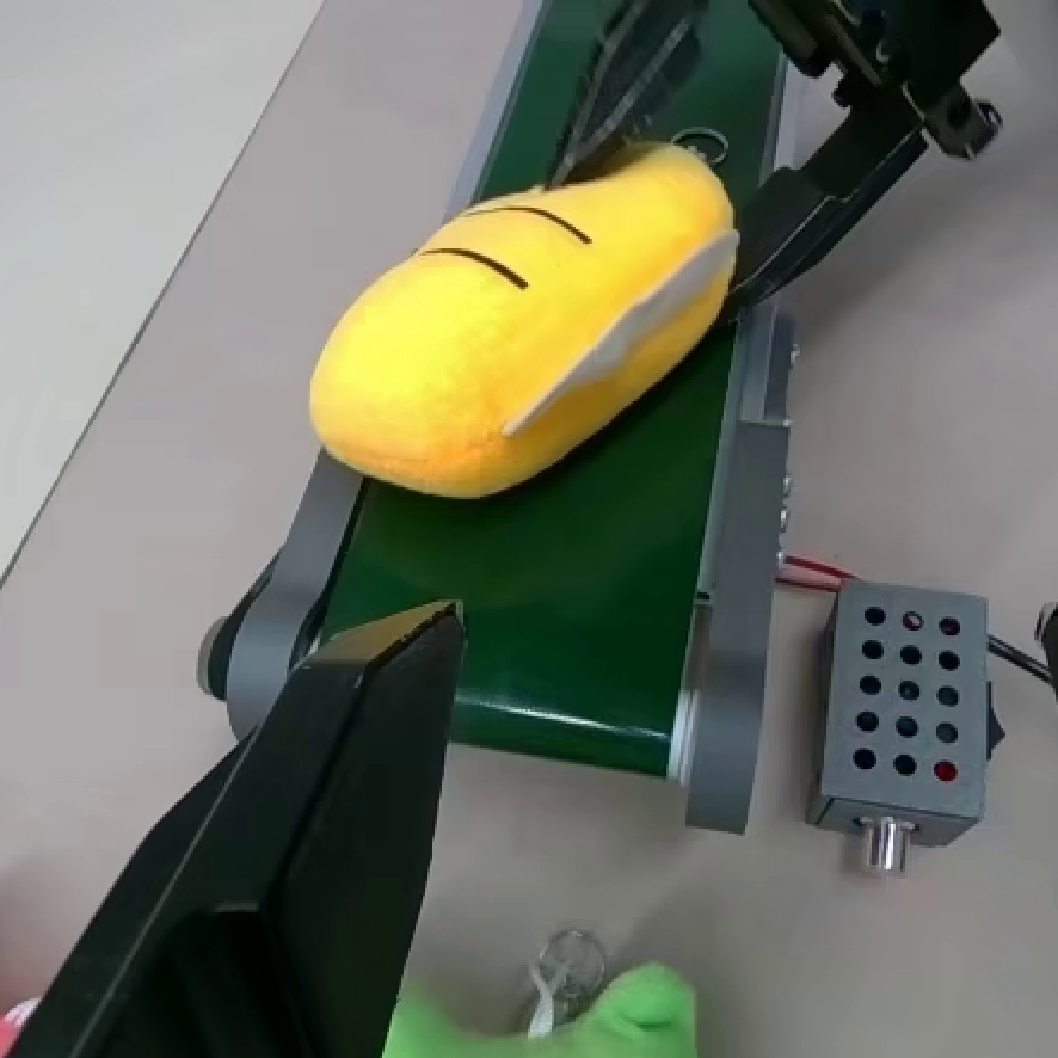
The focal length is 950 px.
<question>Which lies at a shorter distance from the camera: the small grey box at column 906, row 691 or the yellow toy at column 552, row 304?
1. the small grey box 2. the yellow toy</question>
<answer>2</answer>
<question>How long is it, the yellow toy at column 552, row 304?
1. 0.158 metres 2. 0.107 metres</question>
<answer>2</answer>
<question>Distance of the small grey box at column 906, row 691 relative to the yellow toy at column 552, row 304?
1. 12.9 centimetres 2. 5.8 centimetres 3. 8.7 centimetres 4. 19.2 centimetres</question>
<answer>1</answer>
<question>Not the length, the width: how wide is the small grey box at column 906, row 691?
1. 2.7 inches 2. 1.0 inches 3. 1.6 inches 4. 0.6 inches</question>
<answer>3</answer>
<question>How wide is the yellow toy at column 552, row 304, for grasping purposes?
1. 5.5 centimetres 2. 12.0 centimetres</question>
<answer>1</answer>
